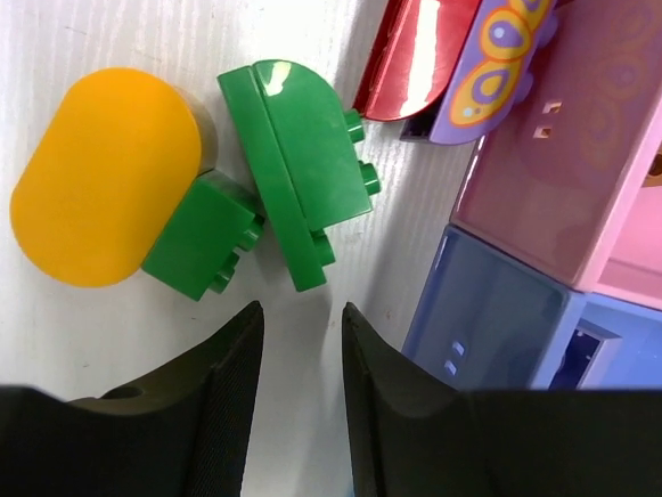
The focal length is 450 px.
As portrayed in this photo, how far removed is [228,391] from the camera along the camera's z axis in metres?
0.092

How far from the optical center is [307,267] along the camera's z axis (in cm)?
13.0

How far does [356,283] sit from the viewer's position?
0.546 ft

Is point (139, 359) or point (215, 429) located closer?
point (215, 429)

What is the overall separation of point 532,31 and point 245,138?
8.2cm

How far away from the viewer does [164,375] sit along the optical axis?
0.279 ft

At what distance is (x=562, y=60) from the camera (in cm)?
11.8

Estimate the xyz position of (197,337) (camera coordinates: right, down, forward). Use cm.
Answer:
(-5.0, 3.4, 16.5)

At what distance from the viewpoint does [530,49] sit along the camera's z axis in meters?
0.122

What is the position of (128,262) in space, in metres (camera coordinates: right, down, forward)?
(-0.058, 0.004, 0.125)

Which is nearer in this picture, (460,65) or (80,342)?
(460,65)

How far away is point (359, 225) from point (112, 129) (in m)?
0.084

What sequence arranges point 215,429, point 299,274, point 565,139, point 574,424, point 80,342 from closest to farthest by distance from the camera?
point 574,424 → point 215,429 → point 565,139 → point 299,274 → point 80,342

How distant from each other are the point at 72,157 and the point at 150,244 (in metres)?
0.030

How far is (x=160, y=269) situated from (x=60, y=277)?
0.028 m

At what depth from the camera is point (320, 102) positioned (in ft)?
0.392

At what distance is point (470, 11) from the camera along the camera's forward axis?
0.388 ft

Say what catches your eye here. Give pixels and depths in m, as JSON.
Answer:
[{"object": "red arch", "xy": [422, 51], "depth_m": 0.120}, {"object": "green lego", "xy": [297, 165], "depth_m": 0.123}, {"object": "purple arch", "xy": [496, 63], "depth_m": 0.122}]
